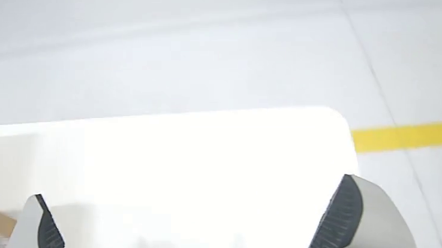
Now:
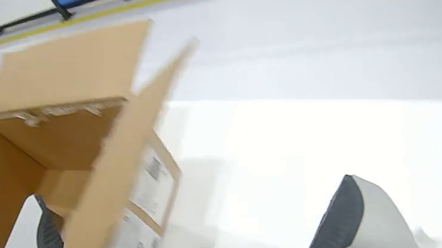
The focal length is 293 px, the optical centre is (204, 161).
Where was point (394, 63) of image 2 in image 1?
[245, 40]
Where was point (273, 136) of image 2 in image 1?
[131, 162]
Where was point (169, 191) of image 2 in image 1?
out of view
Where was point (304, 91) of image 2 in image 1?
[168, 74]
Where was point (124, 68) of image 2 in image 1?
out of view
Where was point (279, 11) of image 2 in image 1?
out of view
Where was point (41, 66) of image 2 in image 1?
out of view
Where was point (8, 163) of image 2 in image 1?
out of view
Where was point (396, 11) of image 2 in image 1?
out of view
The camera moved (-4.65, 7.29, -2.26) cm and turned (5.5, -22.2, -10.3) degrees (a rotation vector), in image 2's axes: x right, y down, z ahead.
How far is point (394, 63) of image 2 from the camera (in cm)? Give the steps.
Match in image 1: (245, 40)
Lens distortion: too large to triangulate
Depth ≈ 121.9 cm
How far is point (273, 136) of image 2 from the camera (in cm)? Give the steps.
Match in image 1: (131, 162)
Lens distortion: small
With the camera's turn undone = (131, 162) rotated by (-5.5, 22.2, 10.3) degrees = (244, 187)
Shift in y = 187 − 136 = 51 px
Pixels from centre = 187 − 161 = 26 px
Depth = (focal length × move down − pixels from centre × move ahead) / shift = (293 × 7.29 − 26 × (-2.26)) / 51 = (2135.97 − (-58.76)) / 51 = 2194.73 / 51 = 43.0 cm
